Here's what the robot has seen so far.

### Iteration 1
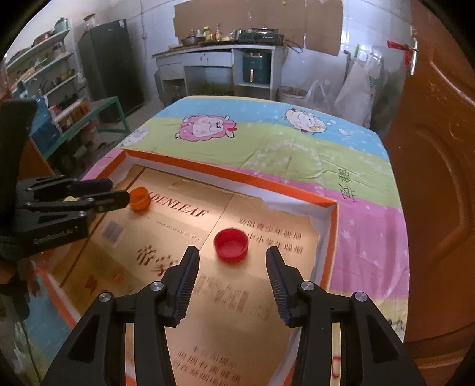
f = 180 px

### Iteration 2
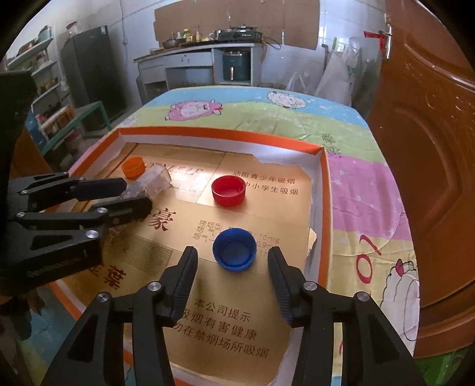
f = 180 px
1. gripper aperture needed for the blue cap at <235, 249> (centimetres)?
3.1

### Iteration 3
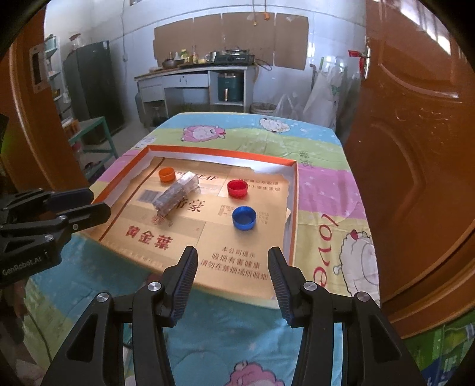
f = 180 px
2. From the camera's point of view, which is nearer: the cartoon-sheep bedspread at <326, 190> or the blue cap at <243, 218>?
blue cap
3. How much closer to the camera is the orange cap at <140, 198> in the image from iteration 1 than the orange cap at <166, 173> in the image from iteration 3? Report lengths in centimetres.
10.4
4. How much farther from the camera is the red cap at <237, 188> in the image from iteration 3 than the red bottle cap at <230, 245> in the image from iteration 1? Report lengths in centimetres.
11.2
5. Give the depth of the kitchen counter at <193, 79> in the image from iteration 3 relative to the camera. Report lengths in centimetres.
136.4
